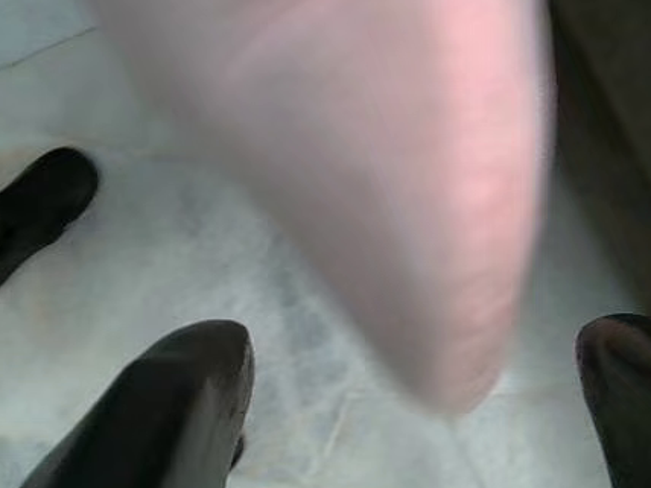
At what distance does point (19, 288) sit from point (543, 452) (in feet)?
1.885

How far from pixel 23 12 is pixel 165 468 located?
2.441ft

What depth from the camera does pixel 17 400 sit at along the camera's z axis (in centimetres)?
62.2

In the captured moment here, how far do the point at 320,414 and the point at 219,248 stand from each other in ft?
0.660

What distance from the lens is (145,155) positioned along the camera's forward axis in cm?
66.5

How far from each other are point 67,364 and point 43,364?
24 millimetres

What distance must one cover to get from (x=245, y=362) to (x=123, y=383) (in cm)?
2.7

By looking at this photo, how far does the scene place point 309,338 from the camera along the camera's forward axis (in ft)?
2.091

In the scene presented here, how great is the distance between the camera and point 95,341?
63.1cm

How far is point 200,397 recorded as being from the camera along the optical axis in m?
0.073

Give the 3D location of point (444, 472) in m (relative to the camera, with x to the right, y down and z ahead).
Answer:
(0.126, 0.240, 0.629)

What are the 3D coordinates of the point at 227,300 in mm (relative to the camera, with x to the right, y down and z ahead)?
(-101, 58, 641)

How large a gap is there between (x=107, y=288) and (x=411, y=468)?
0.366 metres

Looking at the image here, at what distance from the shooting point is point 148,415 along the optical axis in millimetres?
67

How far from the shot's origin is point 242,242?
25.68 inches

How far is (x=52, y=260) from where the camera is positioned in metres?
0.643

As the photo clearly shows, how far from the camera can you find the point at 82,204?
64.2cm

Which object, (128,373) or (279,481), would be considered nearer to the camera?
(128,373)

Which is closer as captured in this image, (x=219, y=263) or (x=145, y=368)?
(x=145, y=368)

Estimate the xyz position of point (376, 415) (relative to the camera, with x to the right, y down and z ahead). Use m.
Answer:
(0.053, 0.178, 0.629)

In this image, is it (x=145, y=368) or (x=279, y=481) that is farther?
(x=279, y=481)
